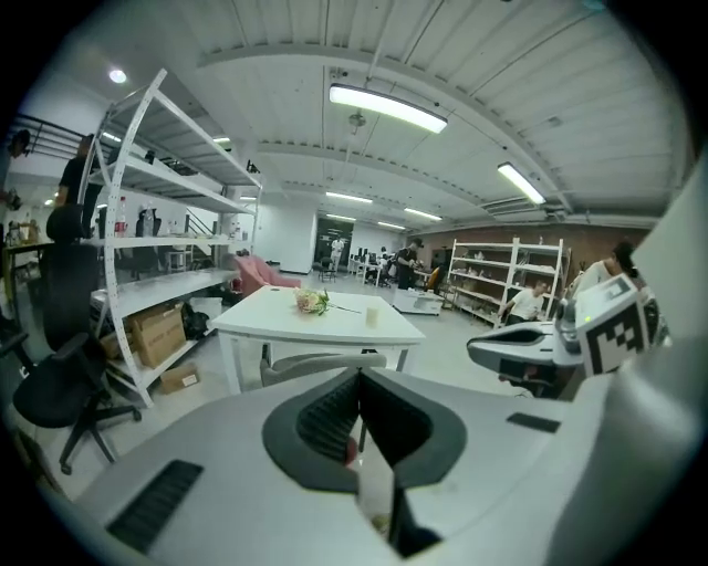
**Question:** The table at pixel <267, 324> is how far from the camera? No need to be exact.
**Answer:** Close to 54 centimeters.

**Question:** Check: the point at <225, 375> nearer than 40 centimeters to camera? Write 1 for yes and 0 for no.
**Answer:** 0

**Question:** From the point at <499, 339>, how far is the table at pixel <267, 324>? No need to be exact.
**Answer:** approx 63 centimeters

